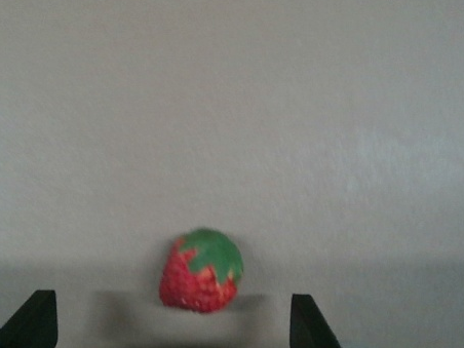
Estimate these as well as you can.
end effector line-up move for the strawberry near (203, 269) (mm; positive means left and up) ... -12, 24
